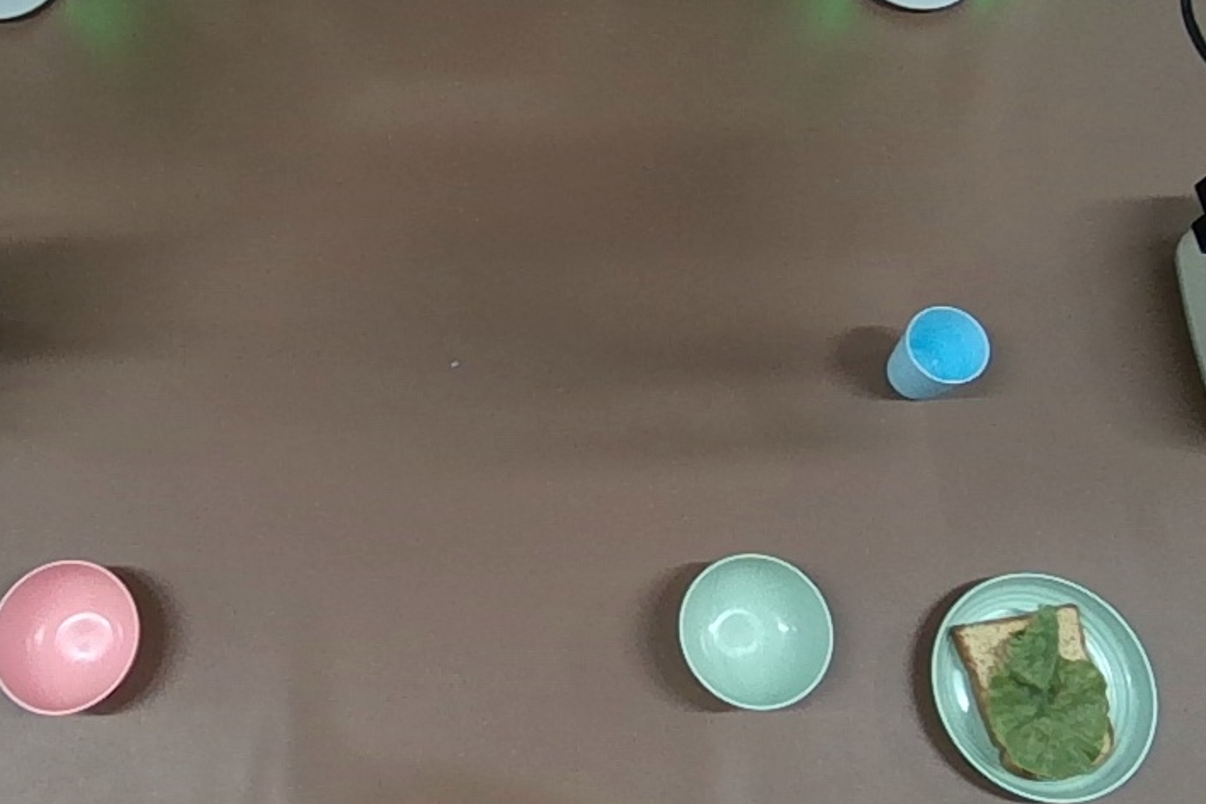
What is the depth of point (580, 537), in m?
1.06
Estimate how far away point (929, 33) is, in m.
1.24
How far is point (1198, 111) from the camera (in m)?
1.21
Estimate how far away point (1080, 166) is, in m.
1.19
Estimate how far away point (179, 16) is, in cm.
127.7
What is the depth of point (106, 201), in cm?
119.8
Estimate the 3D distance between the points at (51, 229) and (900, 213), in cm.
90.0
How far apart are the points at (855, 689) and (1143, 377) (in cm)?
43.8
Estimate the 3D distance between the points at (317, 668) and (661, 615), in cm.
32.2
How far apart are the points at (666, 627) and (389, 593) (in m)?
0.26
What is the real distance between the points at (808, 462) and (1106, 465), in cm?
28.6
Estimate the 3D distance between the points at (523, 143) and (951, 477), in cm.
55.1
